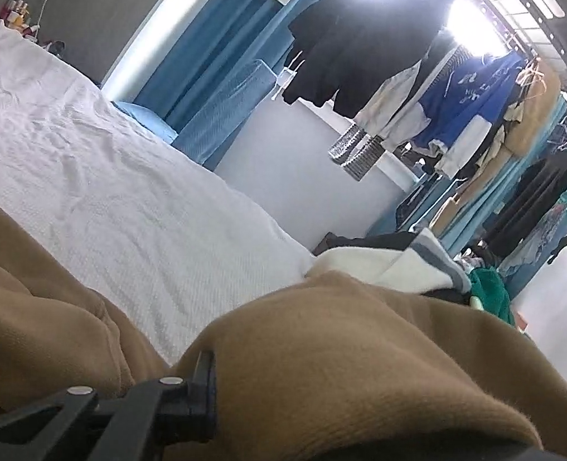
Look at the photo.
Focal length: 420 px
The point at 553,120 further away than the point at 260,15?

nope

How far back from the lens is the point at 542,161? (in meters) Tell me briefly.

Somewhere near 1.90 meters.

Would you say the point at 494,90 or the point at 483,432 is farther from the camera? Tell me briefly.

the point at 494,90

